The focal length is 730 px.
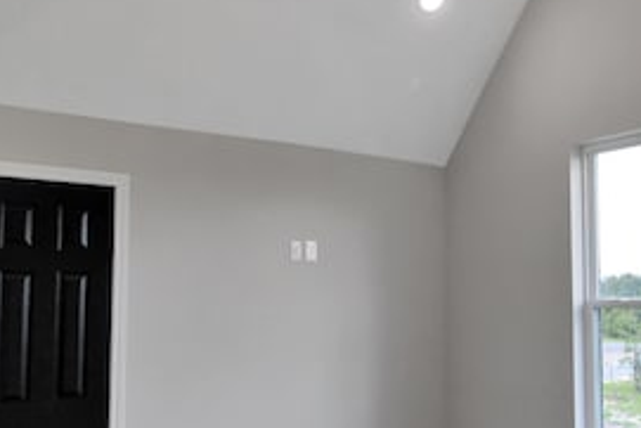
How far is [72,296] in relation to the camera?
11.9ft

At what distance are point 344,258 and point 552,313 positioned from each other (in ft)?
4.21

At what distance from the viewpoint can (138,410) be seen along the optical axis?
146 inches

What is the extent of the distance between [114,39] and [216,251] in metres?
1.21

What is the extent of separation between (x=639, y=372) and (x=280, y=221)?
215 cm

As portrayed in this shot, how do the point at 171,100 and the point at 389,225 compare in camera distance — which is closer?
the point at 171,100

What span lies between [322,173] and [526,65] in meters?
1.40

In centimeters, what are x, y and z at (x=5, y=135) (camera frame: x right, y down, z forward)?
(-146, -36, 353)

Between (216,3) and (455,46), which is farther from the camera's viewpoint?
(455,46)

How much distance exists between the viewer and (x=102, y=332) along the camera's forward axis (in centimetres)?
368

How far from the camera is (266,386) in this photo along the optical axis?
13.5 ft

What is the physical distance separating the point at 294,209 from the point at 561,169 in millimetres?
1568

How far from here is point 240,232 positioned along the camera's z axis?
13.5ft

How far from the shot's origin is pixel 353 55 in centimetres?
412

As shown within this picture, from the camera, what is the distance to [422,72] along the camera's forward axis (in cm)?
439

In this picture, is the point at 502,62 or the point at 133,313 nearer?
the point at 133,313

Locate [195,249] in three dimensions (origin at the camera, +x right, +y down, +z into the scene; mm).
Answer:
(-664, 195, 3965)

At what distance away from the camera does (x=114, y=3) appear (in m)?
3.42

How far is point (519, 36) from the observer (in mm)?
4440

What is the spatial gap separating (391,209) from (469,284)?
713mm

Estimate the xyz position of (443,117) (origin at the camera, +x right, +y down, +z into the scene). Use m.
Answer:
(0.80, -0.62, 4.71)
